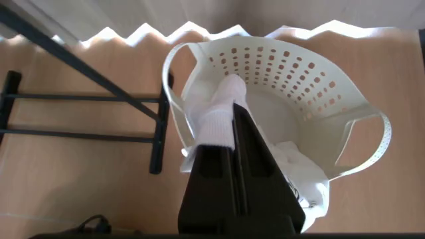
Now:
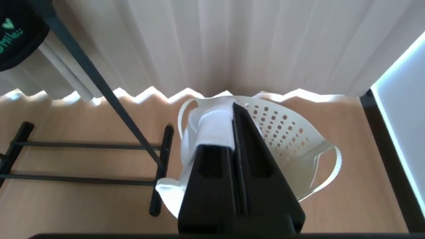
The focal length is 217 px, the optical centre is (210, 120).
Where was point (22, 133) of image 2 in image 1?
[9, 84]
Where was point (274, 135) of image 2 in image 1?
[294, 87]
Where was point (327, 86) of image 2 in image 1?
[374, 16]
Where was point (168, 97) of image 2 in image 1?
[166, 35]
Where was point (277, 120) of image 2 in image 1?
[300, 69]
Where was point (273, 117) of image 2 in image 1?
[295, 65]
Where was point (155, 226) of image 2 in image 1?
[157, 184]
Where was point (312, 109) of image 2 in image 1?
[348, 48]
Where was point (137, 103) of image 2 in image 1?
[131, 45]
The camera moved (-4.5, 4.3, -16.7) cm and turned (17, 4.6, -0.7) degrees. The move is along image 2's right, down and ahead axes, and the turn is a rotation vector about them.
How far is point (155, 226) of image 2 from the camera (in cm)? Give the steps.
In image 1: (157, 184)
Lens distortion: small
With the camera's turn undone = (157, 184) rotated by (-17, -4.6, 0.7) degrees = (127, 265)
Parallax in y = 265 - 226 = 39 px
Pixels from centre = 265 - 120 = 145 px
Depth = (focal length · move down - pixels from centre · move ahead) / parallax = (217 · 4.3 - 145 · (-16.7)) / 39 = (933.1 - (-2421.5)) / 39 = 3354.6 / 39 = 86.0 cm
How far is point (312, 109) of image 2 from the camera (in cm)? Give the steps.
In image 1: (348, 48)
Lens distortion: small
With the camera's turn undone = (348, 48) rotated by (-17, -4.6, 0.7) degrees = (319, 118)
Parallax in y = 118 - 109 = 9 px, too small to triangulate
Depth ≈ 108.5 cm
